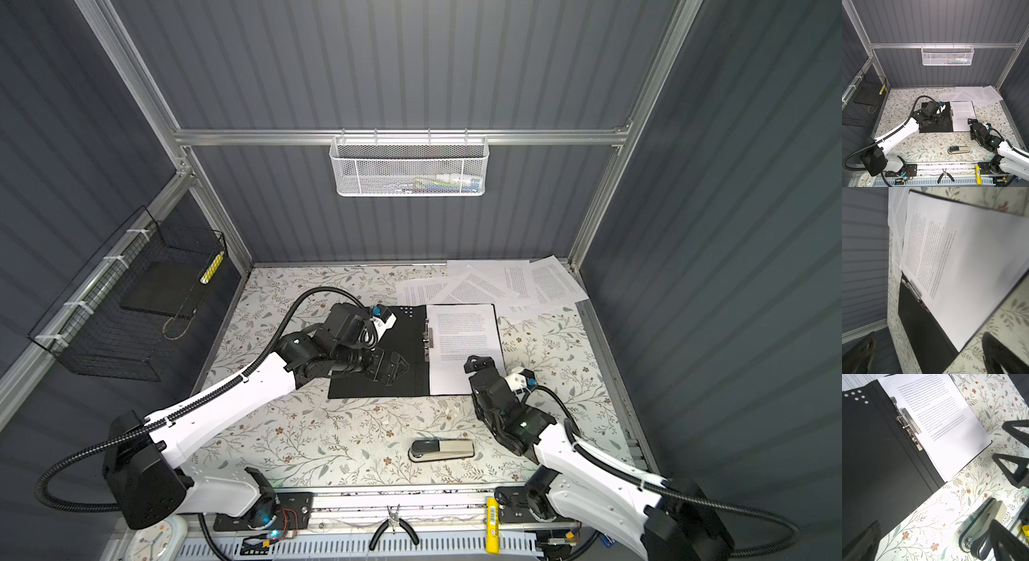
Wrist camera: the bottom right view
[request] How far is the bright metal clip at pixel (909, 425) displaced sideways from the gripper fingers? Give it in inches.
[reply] left: 2.5
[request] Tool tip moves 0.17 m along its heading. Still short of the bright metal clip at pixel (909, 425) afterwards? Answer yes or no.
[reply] Yes
